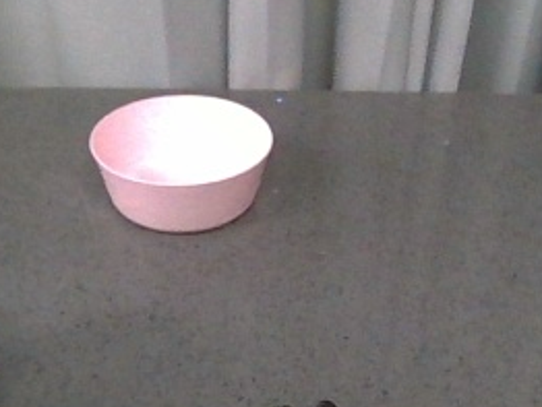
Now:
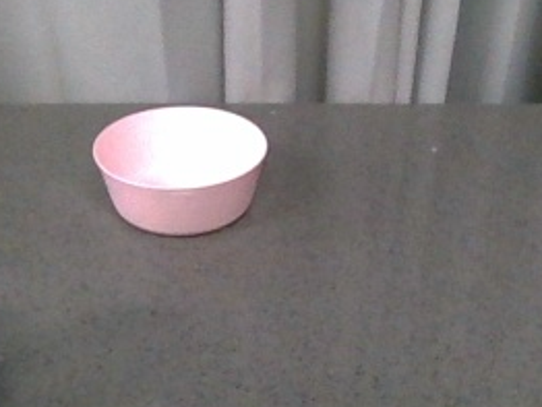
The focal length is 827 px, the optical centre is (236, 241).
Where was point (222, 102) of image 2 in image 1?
[225, 88]
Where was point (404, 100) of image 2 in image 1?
[415, 87]
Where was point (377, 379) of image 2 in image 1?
[386, 392]
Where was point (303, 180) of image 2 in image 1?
[309, 174]
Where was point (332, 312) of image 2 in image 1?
[338, 319]
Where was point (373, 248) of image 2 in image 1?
[382, 249]
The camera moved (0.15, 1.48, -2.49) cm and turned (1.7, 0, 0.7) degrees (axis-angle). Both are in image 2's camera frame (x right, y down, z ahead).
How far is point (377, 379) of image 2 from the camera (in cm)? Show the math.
Match in image 1: (386, 392)
Lens distortion: small
Without the rotation = (386, 392) rotated by (-1.7, 0, -0.7) degrees = (389, 416)
Parallax in y = 416 - 379 = 37 px
Pixels from centre = 416 - 241 = 175 px
Depth = (focal length * move down - pixels from centre * move ahead) / parallax = (827 * 1.48 - 175 * (-2.49)) / 37 = (1223.96 - (-435.75)) / 37 = 1659.71 / 37 = 44.9 cm
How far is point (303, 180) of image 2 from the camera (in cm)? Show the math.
Match in image 1: (309, 174)
Lens distortion: small
Without the rotation = (309, 174) rotated by (-1.7, 0, -0.7) degrees = (308, 198)
Parallax in y = 198 - 180 = 18 px
Pixels from centre = 198 - 241 = -43 px
Depth = (focal length * move down - pixels from centre * move ahead) / parallax = (827 * 1.48 - (-43) * (-2.49)) / 18 = (1223.96 - 107.07) / 18 = 1116.89 / 18 = 62.0 cm
